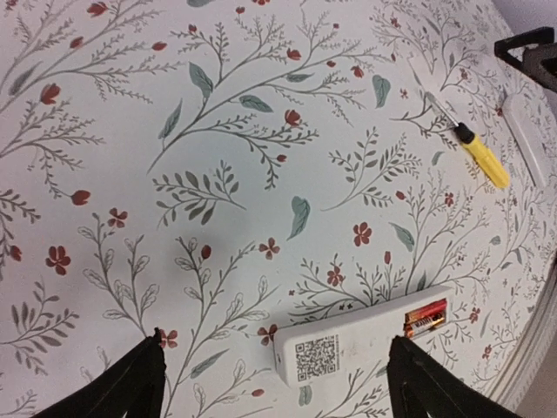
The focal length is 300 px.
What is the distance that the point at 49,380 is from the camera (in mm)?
125

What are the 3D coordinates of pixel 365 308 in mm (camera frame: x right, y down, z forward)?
(62, 71, 190)

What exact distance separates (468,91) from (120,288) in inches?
14.76

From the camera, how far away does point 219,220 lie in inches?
6.79

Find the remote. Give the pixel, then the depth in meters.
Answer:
(348, 349), 0.167 meters

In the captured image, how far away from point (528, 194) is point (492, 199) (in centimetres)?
11.2

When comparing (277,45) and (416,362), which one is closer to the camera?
(416,362)

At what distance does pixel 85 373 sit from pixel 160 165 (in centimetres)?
13.7

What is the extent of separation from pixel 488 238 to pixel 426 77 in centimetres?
17.6

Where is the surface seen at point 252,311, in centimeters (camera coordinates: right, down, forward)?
(-1.4, 6.5, 17.2)

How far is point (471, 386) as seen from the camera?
0.761 feet

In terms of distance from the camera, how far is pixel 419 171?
8.94 inches

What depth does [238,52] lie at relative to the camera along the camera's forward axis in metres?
0.188

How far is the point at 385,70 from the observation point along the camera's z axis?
0.753 ft

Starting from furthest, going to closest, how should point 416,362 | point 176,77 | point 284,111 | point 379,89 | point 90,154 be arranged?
1. point 379,89
2. point 284,111
3. point 176,77
4. point 90,154
5. point 416,362

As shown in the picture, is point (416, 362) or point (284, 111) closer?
point (416, 362)

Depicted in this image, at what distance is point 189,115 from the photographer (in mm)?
173

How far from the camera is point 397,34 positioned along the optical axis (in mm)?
243
